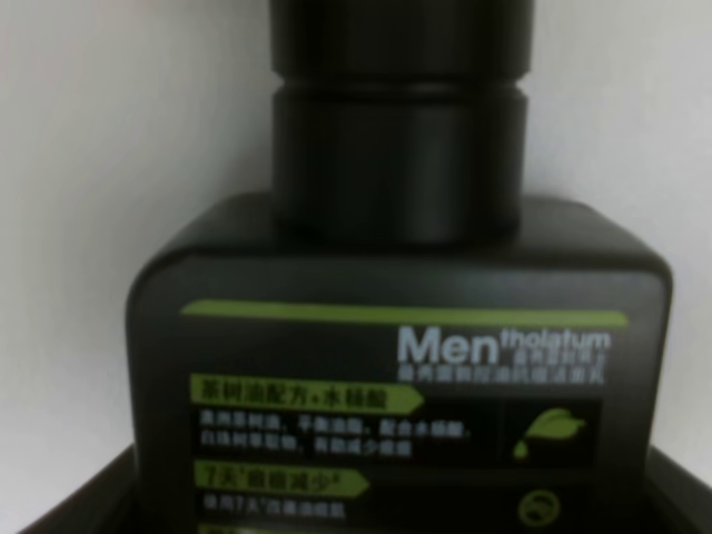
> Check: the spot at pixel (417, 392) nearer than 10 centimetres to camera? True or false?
true
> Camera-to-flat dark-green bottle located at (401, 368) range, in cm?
~7.1 centimetres
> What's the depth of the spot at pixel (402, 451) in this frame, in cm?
~7.5 centimetres
